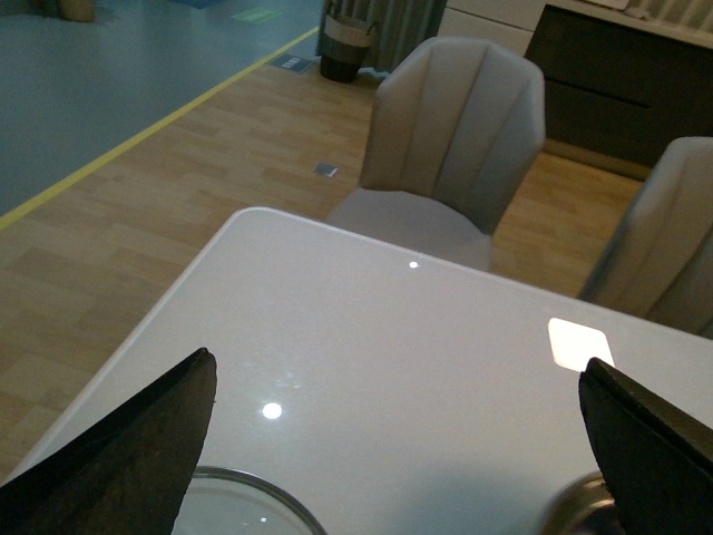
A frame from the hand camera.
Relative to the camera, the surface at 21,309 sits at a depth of 130.4 cm.
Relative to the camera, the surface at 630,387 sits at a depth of 8.6 cm.
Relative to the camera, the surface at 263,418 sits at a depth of 42.1 cm.
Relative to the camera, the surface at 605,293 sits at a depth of 102.7 cm.
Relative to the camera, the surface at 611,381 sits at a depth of 8.9 cm.
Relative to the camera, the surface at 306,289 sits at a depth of 56.9 cm.
